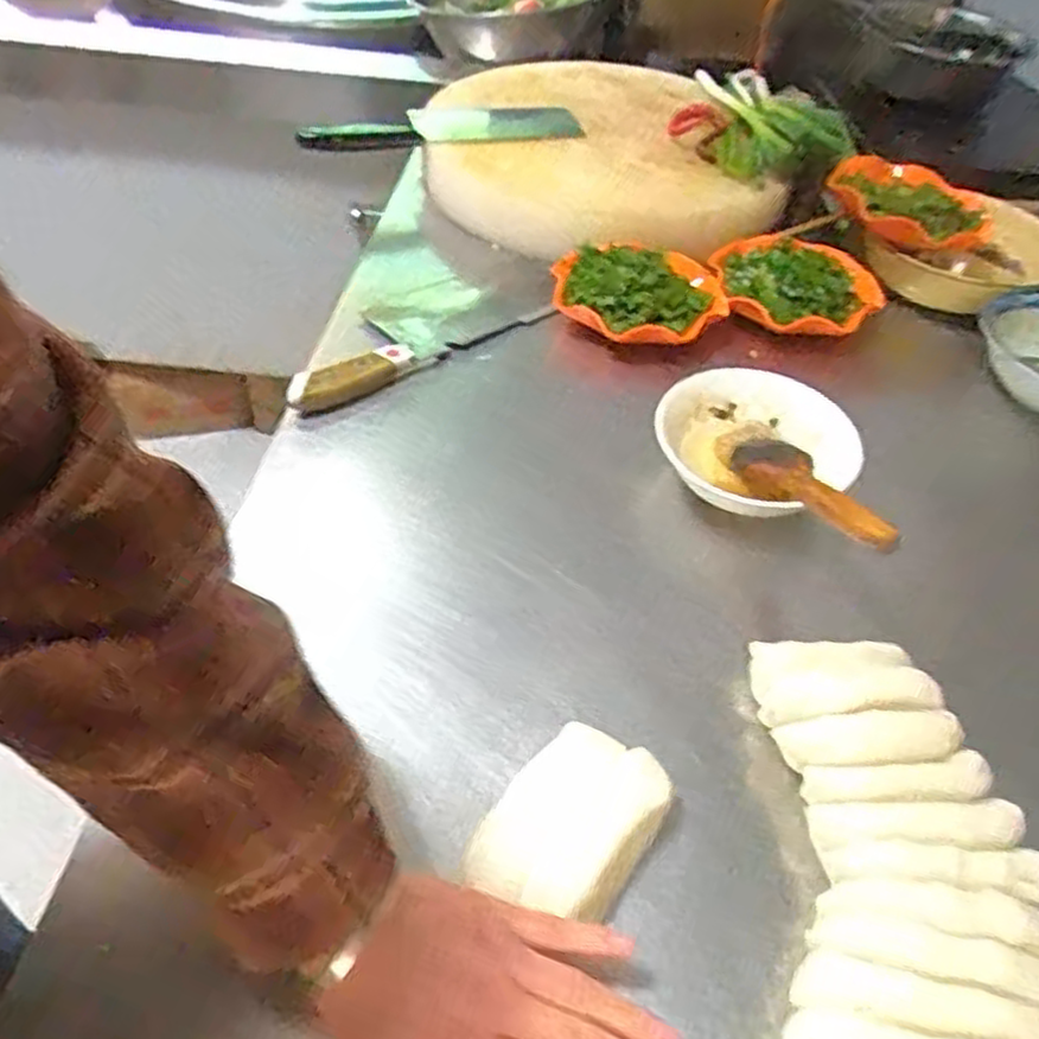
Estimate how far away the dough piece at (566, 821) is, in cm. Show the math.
Edge pixels: (610, 736), (508, 903)
Actual span ≈ 10.1 cm
Span in the image = sqrt((610 - 508)^2 + (903 - 736)^2) = 196 px
Focal length ≈ 810 px
Distance from the camera = focal length * actual span / span in the image = 810 * 10.1 / 196 = 41.7 cm
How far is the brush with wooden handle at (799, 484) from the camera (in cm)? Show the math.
Edge pixels: (729, 455), (899, 533)
Actual span ≈ 12.5 cm
Span in the image = sqrt((899 - 729)^2 + (533 - 455)^2) = 187 px
Distance from the camera = focal length * actual span / span in the image = 810 * 12.5 / 187 = 54.1 cm
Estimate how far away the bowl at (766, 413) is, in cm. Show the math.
Edge pixels: (656, 441), (862, 441)
Actual span ≈ 15.2 cm
Span in the image = 862 - 656 = 206 px
Distance from the camera = focal length * actual span / span in the image = 810 * 15.2 / 206 = 59.8 cm
